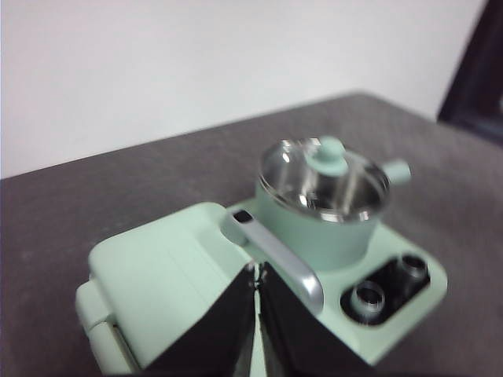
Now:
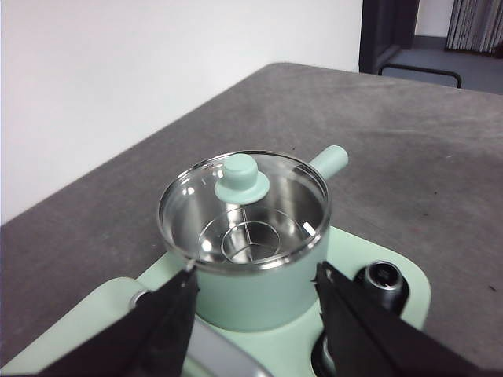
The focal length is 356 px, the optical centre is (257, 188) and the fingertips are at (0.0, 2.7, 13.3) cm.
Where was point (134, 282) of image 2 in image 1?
[225, 209]
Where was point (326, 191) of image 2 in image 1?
[388, 190]
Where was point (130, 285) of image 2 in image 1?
[222, 209]
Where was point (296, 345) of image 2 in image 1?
[331, 287]
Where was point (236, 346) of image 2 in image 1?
[297, 257]
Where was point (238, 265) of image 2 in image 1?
[307, 210]
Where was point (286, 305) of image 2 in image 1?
[330, 255]
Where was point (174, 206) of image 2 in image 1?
[273, 160]
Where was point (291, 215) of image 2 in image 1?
[349, 202]
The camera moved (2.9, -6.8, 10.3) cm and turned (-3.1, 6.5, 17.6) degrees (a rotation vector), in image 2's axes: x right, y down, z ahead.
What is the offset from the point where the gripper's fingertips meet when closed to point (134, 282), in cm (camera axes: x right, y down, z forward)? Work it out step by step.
In image 1: (225, 209)
Lens distortion: small
Without the rotation = (225, 209) rotated by (3.1, -6.5, -17.6) degrees = (190, 205)
Disparity in y = 205 − 282 = -77 px
Pixels from centre = 205 − 188 = 17 px
Depth = (focal length × move down − pixels from centre × move ahead) ÷ disparity = (356 × (-6.8) − 17 × 10.3) ÷ (-77) = (-2420.8 − 175.1) ÷ (-77) = -2595.9 ÷ (-77) = 33.7 cm
Right of the camera = (x − centre x) × depth ÷ focal length = (134 − 257) × 33.7 ÷ 356 = -11.6 cm
Down from the camera = (y − centre y) × depth ÷ focal length = (282 − 188) × 33.7 ÷ 356 = 8.9 cm
Offset = (right, down, depth) − fingertips = (-11.6, 8.9, 33.7) − (0.0, 2.7, 13.3) = (-11.6, 6.2, 20.4) cm
Between the fingers? no
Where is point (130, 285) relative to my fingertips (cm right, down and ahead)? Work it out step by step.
In image 1: (222, 209)
Lens distortion: small
Without the rotation = (222, 209) rotated by (3.1, -6.5, -17.6) degrees = (187, 206)
Disparity in y = 206 − 285 = -79 px
Pixels from centre = 206 − 188 = 18 px
Depth = (focal length × move down − pixels from centre × move ahead) ÷ disparity = (356 × (-6.8) − 18 × 10.3) ÷ (-79) = (-2420.8 − 185.4) ÷ (-79) = -2606.2 ÷ (-79) = 33.0 cm
Right of the camera = (x − centre x) × depth ÷ focal length = (130 − 257) × 33.0 ÷ 356 = -11.8 cm
Down from the camera = (y − centre y) × depth ÷ focal length = (285 − 188) × 33.0 ÷ 356 = 9.0 cm
Offset = (right, down, depth) − fingertips = (-11.8, 9.0, 33.0) − (0.0, 2.7, 13.3) = (-11.8, 6.3, 19.7) cm
Between the fingers? no
